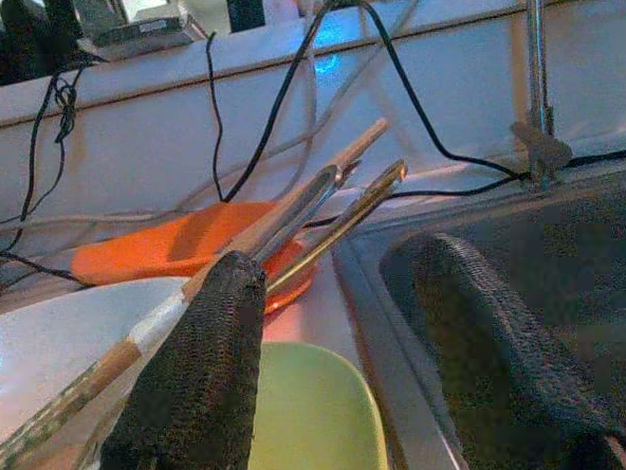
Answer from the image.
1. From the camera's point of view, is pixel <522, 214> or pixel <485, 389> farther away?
Pixel <522, 214>.
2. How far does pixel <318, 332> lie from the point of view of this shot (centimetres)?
About 27.6 cm.
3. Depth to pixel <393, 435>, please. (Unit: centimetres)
About 17.1 cm.
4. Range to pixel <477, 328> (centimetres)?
About 7.3 cm.
